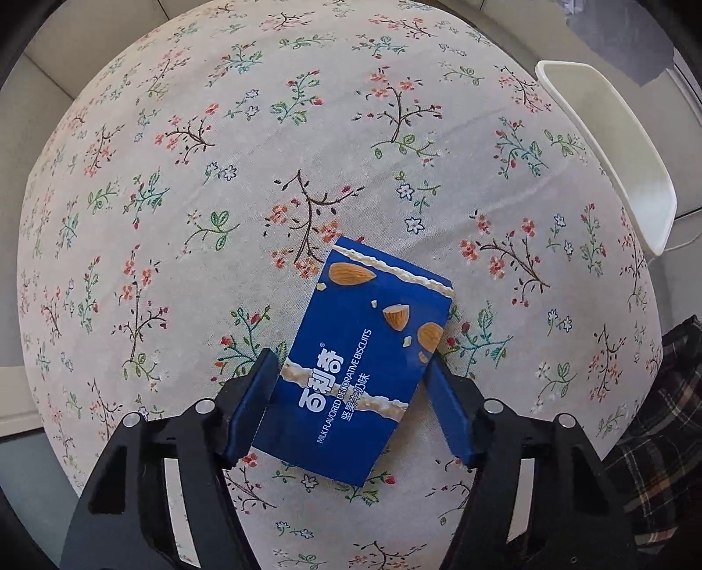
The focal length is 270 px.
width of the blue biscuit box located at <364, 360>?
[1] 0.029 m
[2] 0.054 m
2
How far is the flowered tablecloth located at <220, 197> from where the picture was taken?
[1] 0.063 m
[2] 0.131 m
2
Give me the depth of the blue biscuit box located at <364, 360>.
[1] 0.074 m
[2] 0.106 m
2
